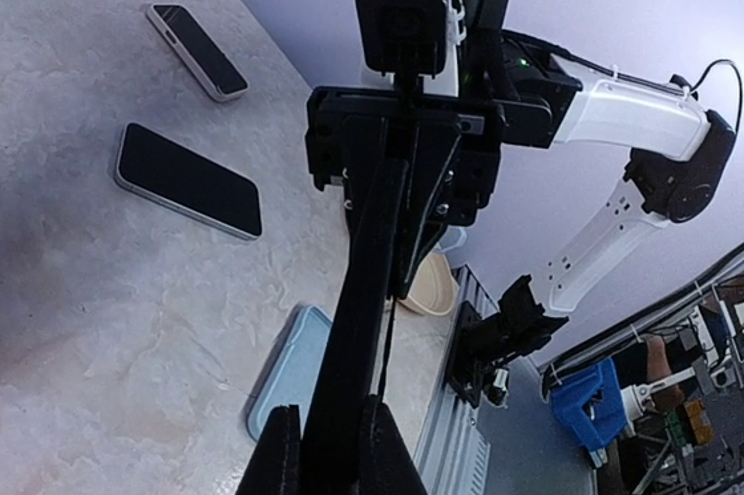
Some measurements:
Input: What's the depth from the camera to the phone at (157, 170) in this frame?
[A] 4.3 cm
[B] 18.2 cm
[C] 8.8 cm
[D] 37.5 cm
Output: D
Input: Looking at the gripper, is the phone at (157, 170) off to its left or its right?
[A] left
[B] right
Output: A
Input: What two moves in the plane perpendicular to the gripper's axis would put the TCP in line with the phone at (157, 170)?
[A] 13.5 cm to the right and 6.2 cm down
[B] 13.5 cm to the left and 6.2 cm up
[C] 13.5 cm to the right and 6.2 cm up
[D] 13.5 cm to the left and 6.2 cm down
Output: D
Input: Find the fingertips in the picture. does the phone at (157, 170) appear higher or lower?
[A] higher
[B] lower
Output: A
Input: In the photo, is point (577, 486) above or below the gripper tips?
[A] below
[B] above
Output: A
